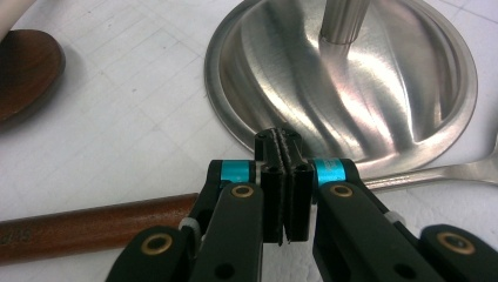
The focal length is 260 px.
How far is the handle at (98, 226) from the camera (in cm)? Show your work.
Real size ≈ 1.7 cm
Opposite edges: (96, 208), (102, 249)
Size in the image = √((102 - 96)² + (249 - 208)²) = 41 px
Depth = focal length · real size / size in the image = 260 · 1.7 / 41 = 10.8 cm
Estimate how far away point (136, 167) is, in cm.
12.7
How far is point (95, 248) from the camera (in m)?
0.11
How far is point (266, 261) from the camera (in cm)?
10.4
